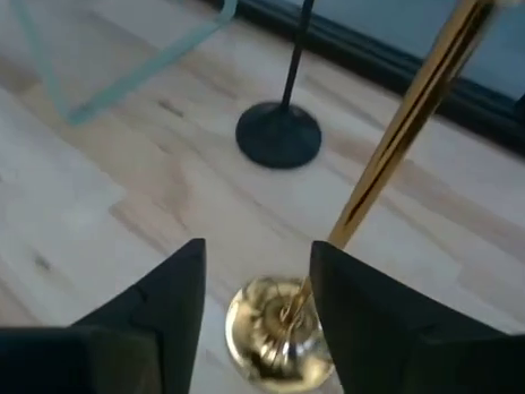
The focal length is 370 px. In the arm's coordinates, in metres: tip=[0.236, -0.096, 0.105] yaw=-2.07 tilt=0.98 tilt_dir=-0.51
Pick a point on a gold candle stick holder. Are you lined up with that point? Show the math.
Gold candle stick holder: pixel (275, 337)
Going straight down, the gripper lands at: (241, 348)
Error right in the image ≈ 0.019 m
Error up in the image ≈ 0.005 m
Image right, in the arm's axes = (cos(yaw), sin(yaw)) = (cos(-2.07), sin(-2.07)) = (-0.479, -0.878)
Image up, in the arm's axes = (-sin(yaw), cos(yaw)) = (0.878, -0.479)
Move = error right × image right + error up × image up = 0.019 × (-0.479, -0.878) + 0.005 × (0.878, -0.479) = (-0.005, -0.019) m
Goal = tip + move = (0.236, -0.096) + (-0.005, -0.019) = (0.231, -0.115) m
Length of the move = √((-0.005)² + (-0.019)²) = 0.01965 m
Lined up (within 0.02 m)? 0.01965 < 0.02, so yes
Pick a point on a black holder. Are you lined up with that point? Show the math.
Black holder: pixel (277, 129)
Going straight down, the gripper lands at: (241, 348)
Error right in the image ≈ 0.032 m
Error up in the image ≈ 0.157 m
Image right, in the arm's axes = (cos(yaw), sin(yaw)) = (cos(-2.07), sin(-2.07)) = (-0.479, -0.878)
Image up, in the arm's axes = (-sin(yaw), cos(yaw)) = (0.878, -0.479)
Move = error right × image right + error up × image up = 0.032 × (-0.479, -0.878) + 0.157 × (0.878, -0.479) = (0.123, -0.103) m
Goal = tip + move = (0.236, -0.096) + (0.123, -0.103) = (0.359, -0.199) m
Length of the move = √(0.123² + (-0.103)²) = 0.160 m
Lined up (within 0.02 m)? 0.160 ≥ 0.02, so no
